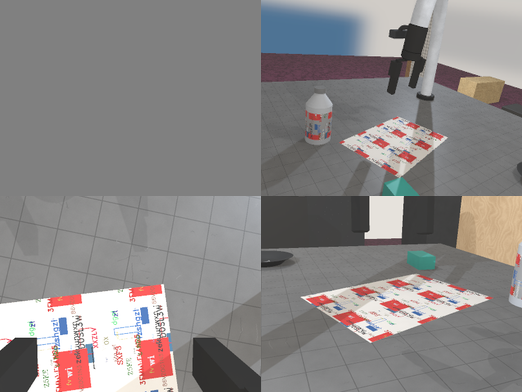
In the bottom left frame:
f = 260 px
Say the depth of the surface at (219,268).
30.8 cm

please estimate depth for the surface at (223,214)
30.9 cm

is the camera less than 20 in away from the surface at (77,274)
yes

